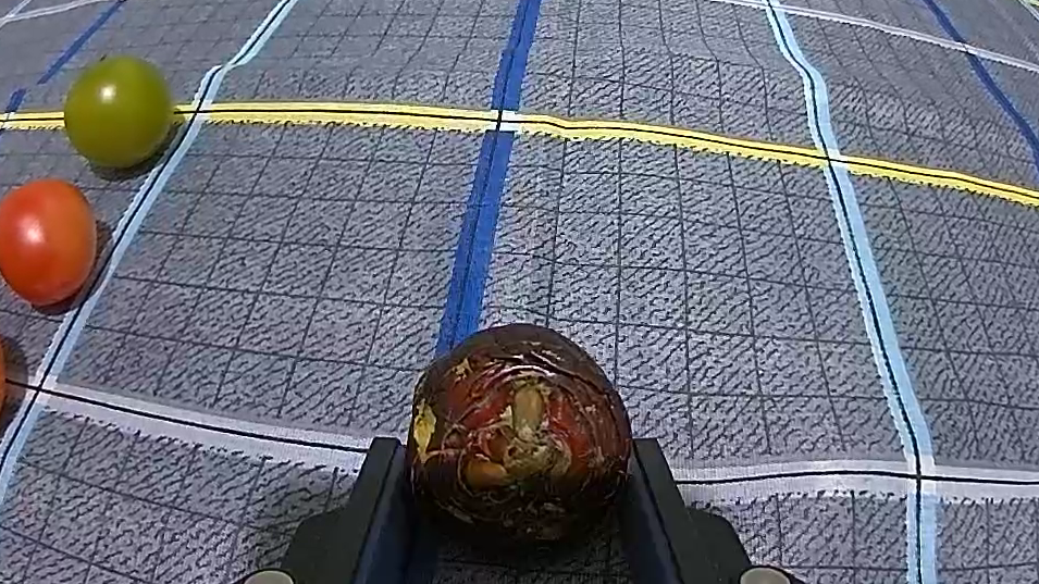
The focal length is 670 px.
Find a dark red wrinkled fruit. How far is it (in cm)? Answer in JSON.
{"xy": [519, 432], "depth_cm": 10.0}
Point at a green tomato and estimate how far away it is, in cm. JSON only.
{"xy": [121, 102], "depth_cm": 17.0}
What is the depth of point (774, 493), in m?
0.12
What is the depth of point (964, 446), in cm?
12.7
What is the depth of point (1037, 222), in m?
0.17
